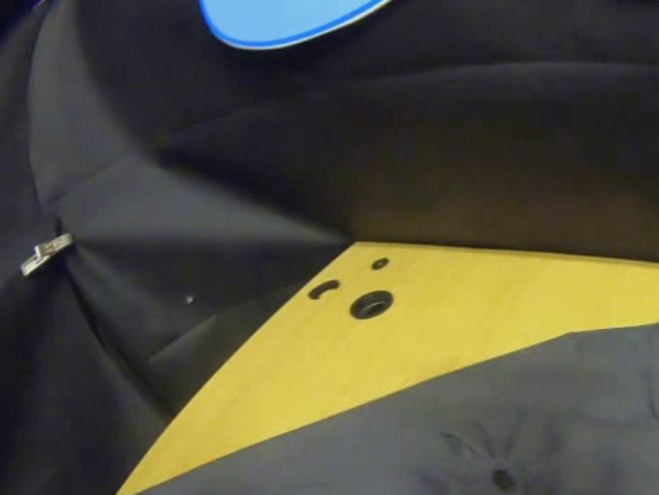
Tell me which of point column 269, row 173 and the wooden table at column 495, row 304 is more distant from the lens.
point column 269, row 173
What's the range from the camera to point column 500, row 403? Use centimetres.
approx. 30.8 cm
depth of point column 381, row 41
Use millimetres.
approx. 383 mm
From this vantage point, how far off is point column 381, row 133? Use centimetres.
approx. 48.2 cm
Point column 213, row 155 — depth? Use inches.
approx. 26.3 in
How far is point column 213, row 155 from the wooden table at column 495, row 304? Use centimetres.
approx. 48.5 cm
